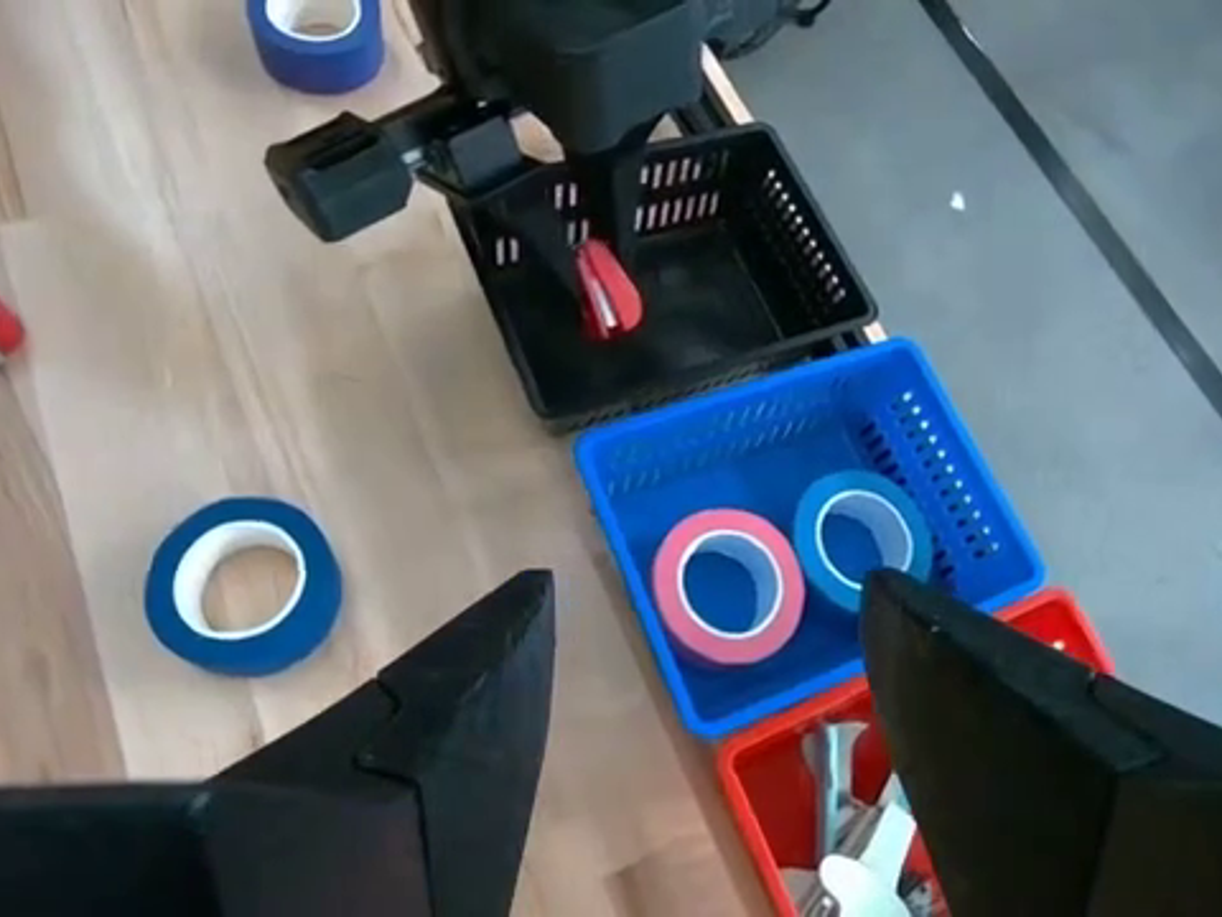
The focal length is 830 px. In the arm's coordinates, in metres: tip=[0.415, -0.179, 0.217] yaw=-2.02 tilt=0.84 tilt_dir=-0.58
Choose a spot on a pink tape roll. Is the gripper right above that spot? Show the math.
Pink tape roll: pixel (731, 533)
Going straight down, the gripper lands at: (582, 782)
Offset right in the picture ≈ 0.053 m
Offset up in the picture ≈ 0.090 m
Picture right, in the arm's axes = (cos(yaw), sin(yaw)) = (cos(-2.02), sin(-2.02)) = (-0.434, -0.901)
Picture up, in the arm's axes = (-sin(yaw), cos(yaw)) = (0.901, -0.434)
Move = offset right × picture right + offset up × picture up = 0.053 × (-0.434, -0.901) + 0.090 × (0.901, -0.434) = (0.058, -0.087) m
New position = tip + move = (0.415, -0.179) + (0.058, -0.087) = (0.473, -0.266) m
Distance to move = √(0.058² + (-0.087)²) = 0.105 m
Lined up (within 0.02 m)? 0.105 ≥ 0.02, so no
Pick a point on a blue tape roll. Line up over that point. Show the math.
Blue tape roll: pixel (245, 523)
Going straight down, the gripper lands at: (582, 782)
Offset right in the picture ≈ -0.127 m
Offset up in the picture ≈ 0.082 m
Picture right, in the arm's axes = (cos(yaw), sin(yaw)) = (cos(-2.02), sin(-2.02)) = (-0.434, -0.901)
Picture up, in the arm's axes = (-sin(yaw), cos(yaw)) = (0.901, -0.434)
Move = offset right × picture right + offset up × picture up = -0.127 × (-0.434, -0.901) + 0.082 × (0.901, -0.434) = (0.129, 0.079) m
New position = tip + move = (0.415, -0.179) + (0.129, 0.079) = (0.544, -0.100) m
Distance to move = √(0.129² + 0.079²) = 0.151 m
Lined up already (within 0.02 m)? 0.151 ≥ 0.02, so no
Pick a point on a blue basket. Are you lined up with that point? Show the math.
Blue basket: pixel (737, 447)
Going straight down, the gripper lands at: (582, 782)
Offset right in the picture ≈ 0.061 m
Offset up in the picture ≈ 0.135 m
Picture right, in the arm's axes = (cos(yaw), sin(yaw)) = (cos(-2.02), sin(-2.02)) = (-0.434, -0.901)
Picture up, in the arm's axes = (-sin(yaw), cos(yaw)) = (0.901, -0.434)
Move = offset right × picture right + offset up × picture up = 0.061 × (-0.434, -0.901) + 0.135 × (0.901, -0.434) = (0.095, -0.114) m
New position = tip + move = (0.415, -0.179) + (0.095, -0.114) = (0.510, -0.293) m
Distance to move = √(0.095² + (-0.114)²) = 0.148 m
Lined up (within 0.02 m)? 0.148 ≥ 0.02, so no
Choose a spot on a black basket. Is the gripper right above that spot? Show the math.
Black basket: pixel (742, 271)
Going straight down, the gripper lands at: (582, 782)
Offset right in the picture ≈ 0.070 m
Offset up in the picture ≈ 0.236 m
Picture right, in the arm's axes = (cos(yaw), sin(yaw)) = (cos(-2.02), sin(-2.02)) = (-0.434, -0.901)
Picture up, in the arm's axes = (-sin(yaw), cos(yaw)) = (0.901, -0.434)
Move = offset right × picture right + offset up × picture up = 0.070 × (-0.434, -0.901) + 0.236 × (0.901, -0.434) = (0.182, -0.165) m
New position = tip + move = (0.415, -0.179) + (0.182, -0.165) = (0.597, -0.344) m
Distance to move = √(0.182² + (-0.165)²) = 0.246 m
Lined up (within 0.02 m)? 0.246 ≥ 0.02, so no
